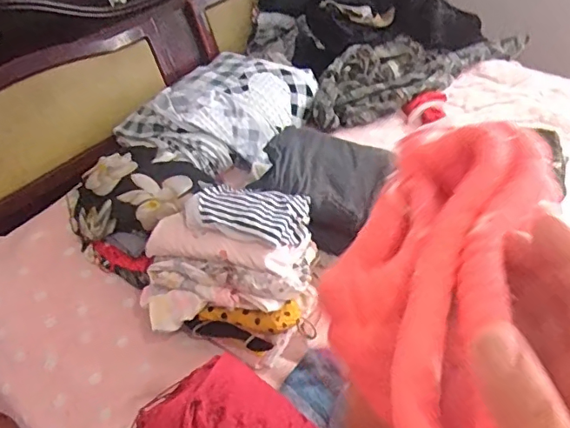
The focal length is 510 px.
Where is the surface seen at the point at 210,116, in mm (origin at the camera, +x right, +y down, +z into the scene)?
(-186, -244, 1274)

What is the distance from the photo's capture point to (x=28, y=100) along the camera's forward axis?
4.066 ft

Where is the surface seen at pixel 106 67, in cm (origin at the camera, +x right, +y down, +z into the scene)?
(-49.4, -40.5, 139.3)

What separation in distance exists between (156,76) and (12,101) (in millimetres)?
421

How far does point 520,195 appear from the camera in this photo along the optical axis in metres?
0.257

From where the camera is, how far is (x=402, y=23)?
1.700 m

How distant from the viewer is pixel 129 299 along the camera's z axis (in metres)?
1.066

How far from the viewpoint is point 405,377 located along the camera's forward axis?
0.699ft

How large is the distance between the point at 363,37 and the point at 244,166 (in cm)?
62.7

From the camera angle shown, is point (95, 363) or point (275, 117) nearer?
point (95, 363)

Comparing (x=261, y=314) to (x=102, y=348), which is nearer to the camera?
(x=261, y=314)

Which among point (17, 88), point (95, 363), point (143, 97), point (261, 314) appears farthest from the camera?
point (143, 97)

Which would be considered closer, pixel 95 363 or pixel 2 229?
pixel 95 363

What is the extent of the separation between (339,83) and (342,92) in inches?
1.10

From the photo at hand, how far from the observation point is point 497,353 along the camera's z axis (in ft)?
0.591

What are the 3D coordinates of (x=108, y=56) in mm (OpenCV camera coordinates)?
(-484, -432, 1379)

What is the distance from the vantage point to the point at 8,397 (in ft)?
3.181

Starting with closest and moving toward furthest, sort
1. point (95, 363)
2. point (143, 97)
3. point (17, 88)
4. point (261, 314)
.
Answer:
1. point (261, 314)
2. point (95, 363)
3. point (17, 88)
4. point (143, 97)

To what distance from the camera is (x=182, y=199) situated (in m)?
1.047

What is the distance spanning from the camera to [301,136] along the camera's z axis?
1.117 meters

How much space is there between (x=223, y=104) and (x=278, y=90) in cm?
16.1

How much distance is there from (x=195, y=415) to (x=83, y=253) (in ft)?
1.798

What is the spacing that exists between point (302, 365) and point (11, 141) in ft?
2.885
